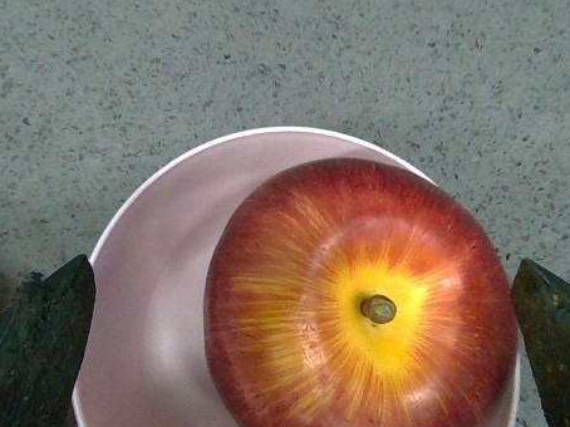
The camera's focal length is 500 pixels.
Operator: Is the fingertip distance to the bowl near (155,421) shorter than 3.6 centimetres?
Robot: no
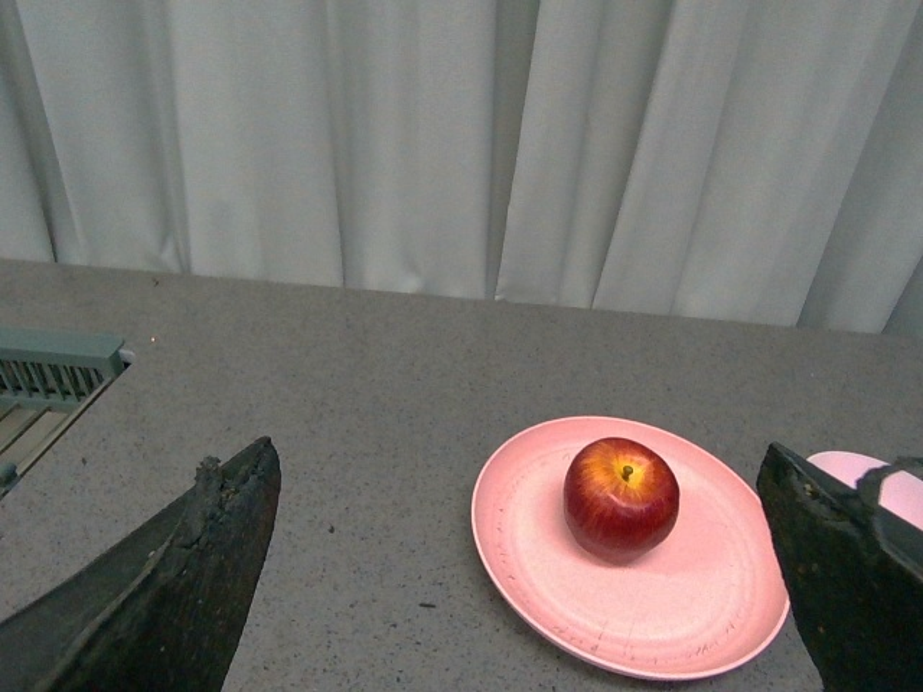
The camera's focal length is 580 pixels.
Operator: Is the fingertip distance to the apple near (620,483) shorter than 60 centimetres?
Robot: yes
